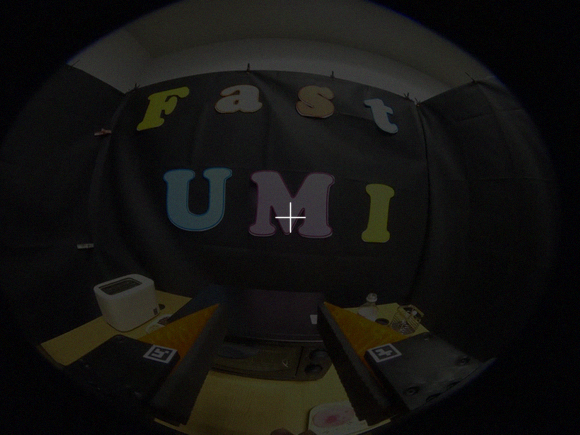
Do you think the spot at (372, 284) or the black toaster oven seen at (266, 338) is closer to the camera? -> In the comparison between the spot at (372, 284) and the black toaster oven seen at (266, 338), the closer to the camera is the black toaster oven seen at (266, 338).
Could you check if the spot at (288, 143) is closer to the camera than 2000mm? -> yep
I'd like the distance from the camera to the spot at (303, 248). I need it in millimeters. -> From where the picture was taken, the spot at (303, 248) is about 839mm away.
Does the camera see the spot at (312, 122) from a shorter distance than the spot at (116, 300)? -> nope
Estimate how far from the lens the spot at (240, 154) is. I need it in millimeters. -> The depth at the spot at (240, 154) is 830mm.
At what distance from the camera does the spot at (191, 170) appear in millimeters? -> The spot at (191, 170) sits 799mm from the camera.
